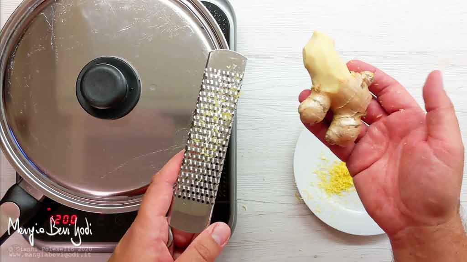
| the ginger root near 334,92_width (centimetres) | 7.5 |
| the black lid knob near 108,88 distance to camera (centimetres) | 44.5 |
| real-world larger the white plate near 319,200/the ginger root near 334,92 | white plate |
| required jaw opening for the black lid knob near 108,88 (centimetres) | 6.4 |
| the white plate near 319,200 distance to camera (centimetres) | 57.7 |
